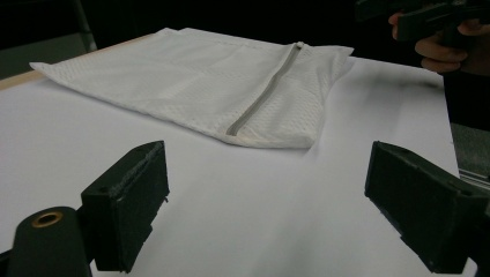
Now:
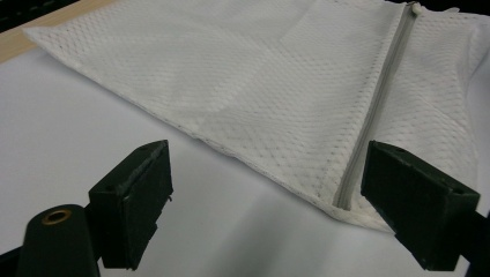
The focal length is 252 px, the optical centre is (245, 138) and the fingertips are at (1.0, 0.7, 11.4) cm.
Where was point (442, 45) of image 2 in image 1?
[314, 61]
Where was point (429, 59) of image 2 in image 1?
[304, 67]
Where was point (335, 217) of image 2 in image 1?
[227, 141]
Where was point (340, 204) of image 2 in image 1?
[231, 133]
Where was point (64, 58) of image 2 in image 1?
[56, 78]
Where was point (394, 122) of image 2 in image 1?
[275, 97]
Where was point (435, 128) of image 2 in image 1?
[299, 97]
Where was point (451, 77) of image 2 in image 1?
[315, 75]
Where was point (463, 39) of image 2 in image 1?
[328, 57]
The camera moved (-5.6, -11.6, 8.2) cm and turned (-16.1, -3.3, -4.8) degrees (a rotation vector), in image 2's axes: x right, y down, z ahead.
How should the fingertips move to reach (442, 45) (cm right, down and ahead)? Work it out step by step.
Match in image 1: (314, 61)
Lens distortion: small
With the camera's turn undone = (314, 61) rotated by (16.1, 3.3, 4.8) degrees = (351, -21)
Disparity in x = 351 - 442 = -91 px
Pixels from centre = 351 - 245 = 106 px
Depth = (focal length * move right - pixels from centre * move ahead) / disparity = (252 * (-5.6) - 106 * 8.2) / (-91) = (-1411.2 - 869.2) / (-91) = -2280.4 / (-91) = 25.1 cm
Right of the camera: about 19.9 cm
Down from the camera: about -9.4 cm
Offset = (right, down, depth) - fingertips = (19.9, -9.4, 25.1) - (1.0, 0.7, 11.4) = (18.9, -10.1, 13.7) cm
Between the fingers? no
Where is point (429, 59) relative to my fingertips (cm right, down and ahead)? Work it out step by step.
Match in image 1: (304, 67)
Lens distortion: small
With the camera's turn undone = (304, 67) rotated by (16.1, 3.3, 4.8) degrees = (338, -13)
Disparity in x = 338 - 429 = -91 px
Pixels from centre = 338 - 245 = 93 px
Depth = (focal length * move right - pixels from centre * move ahead) / disparity = (252 * (-5.6) - 93 * 8.2) / (-91) = (-1411.2 - 762.6) / (-91) = -2173.8 / (-91) = 23.9 cm
Right of the camera: about 17.7 cm
Down from the camera: about -7.6 cm
Offset = (right, down, depth) - fingertips = (17.7, -7.6, 23.9) - (1.0, 0.7, 11.4) = (16.7, -8.3, 12.5) cm
Between the fingers? no
